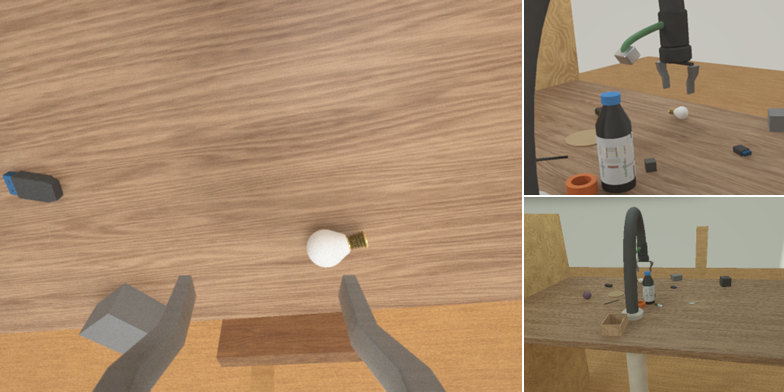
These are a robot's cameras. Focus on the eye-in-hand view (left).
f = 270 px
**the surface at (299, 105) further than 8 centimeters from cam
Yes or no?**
yes

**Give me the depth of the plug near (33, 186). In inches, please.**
7.6 inches or so.

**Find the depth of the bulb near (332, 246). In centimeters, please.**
The depth is 19.8 centimeters.

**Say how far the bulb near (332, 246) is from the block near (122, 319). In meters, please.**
Around 0.207 meters.

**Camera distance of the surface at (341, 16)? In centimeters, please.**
Its depth is about 13.8 centimeters.

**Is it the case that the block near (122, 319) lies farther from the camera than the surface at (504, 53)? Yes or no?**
yes

